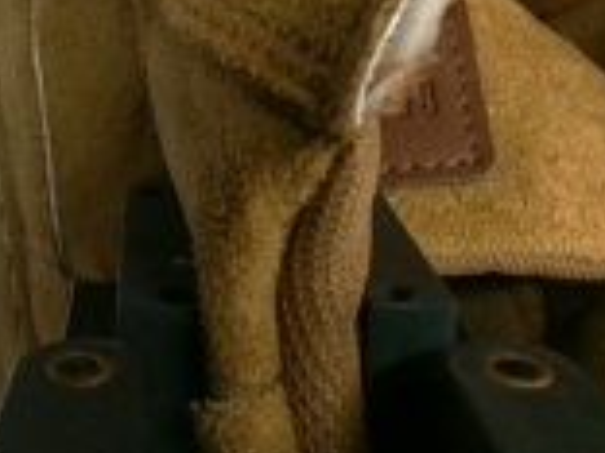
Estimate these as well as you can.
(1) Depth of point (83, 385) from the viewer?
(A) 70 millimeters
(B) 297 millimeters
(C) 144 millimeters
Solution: A
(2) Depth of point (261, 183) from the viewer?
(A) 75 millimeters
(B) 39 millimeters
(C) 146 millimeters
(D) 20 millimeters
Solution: A
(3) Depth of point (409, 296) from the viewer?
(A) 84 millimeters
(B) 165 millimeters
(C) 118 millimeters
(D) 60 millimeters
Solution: A
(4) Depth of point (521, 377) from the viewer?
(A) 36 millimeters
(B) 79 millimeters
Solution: B
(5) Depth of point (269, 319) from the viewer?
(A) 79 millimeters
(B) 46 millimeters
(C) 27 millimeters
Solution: A
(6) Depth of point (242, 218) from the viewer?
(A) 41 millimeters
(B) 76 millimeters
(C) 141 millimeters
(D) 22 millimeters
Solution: B
